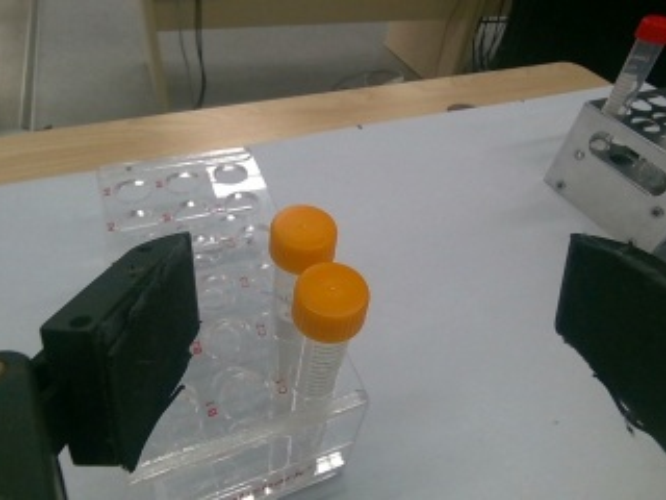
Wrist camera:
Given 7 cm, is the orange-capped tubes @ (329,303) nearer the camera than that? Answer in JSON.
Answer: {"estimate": false}
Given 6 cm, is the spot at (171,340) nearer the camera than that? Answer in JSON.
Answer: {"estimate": false}
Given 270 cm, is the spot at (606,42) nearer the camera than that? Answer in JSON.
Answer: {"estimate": true}
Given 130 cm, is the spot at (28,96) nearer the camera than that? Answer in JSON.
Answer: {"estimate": false}
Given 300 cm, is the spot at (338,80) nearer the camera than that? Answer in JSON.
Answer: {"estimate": true}
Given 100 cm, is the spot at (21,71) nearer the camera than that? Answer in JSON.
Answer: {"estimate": false}
